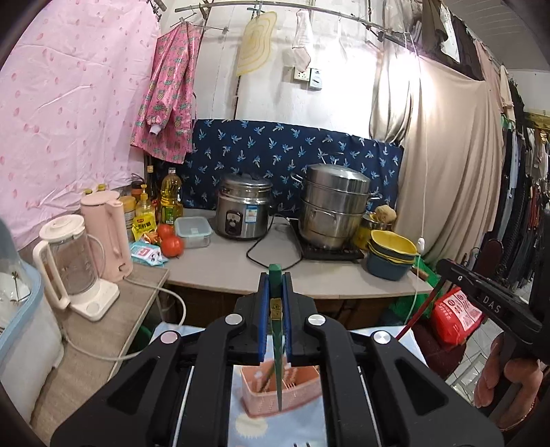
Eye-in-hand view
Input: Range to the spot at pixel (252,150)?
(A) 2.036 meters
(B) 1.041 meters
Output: (B)
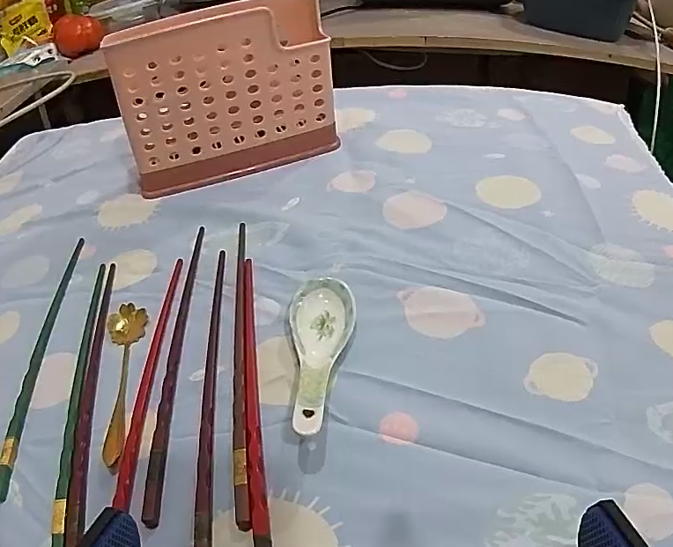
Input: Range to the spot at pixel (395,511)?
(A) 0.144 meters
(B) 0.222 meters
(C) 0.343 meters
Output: (B)
